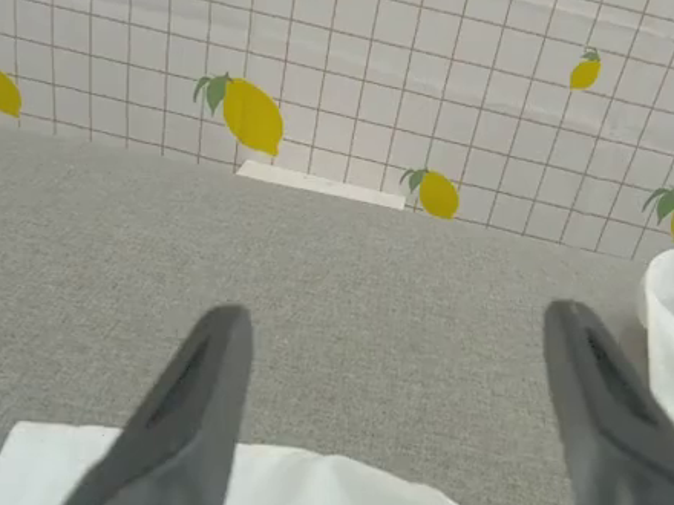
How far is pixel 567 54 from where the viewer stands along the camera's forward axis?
878mm

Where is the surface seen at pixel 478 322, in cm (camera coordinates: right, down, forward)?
(6.7, 3.2, 35.3)

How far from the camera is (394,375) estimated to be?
30.6cm

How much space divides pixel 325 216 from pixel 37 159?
0.566 feet

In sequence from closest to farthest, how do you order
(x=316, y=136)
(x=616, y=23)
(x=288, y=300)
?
(x=288, y=300), (x=616, y=23), (x=316, y=136)

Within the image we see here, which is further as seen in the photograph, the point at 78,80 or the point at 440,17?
the point at 78,80

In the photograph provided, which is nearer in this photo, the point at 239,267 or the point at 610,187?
the point at 239,267

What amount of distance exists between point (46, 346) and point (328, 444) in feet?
0.38

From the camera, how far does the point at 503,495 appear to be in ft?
0.85

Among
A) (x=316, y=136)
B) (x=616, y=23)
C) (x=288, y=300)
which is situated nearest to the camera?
(x=288, y=300)

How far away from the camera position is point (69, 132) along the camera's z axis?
1.04 m

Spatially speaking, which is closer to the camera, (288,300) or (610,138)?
(288,300)

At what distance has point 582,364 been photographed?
94 millimetres

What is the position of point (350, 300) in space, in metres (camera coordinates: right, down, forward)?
(0.006, 0.022, 0.352)

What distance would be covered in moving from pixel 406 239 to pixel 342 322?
107 millimetres

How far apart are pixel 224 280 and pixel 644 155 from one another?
0.73 m

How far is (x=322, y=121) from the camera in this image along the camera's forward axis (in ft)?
3.18

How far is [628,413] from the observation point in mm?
86

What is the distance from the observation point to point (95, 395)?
273 millimetres

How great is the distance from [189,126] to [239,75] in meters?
0.10

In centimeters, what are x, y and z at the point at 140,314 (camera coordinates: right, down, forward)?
(-8.3, 2.6, 31.7)

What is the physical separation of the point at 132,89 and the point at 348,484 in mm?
850

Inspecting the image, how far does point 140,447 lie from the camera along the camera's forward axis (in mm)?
86
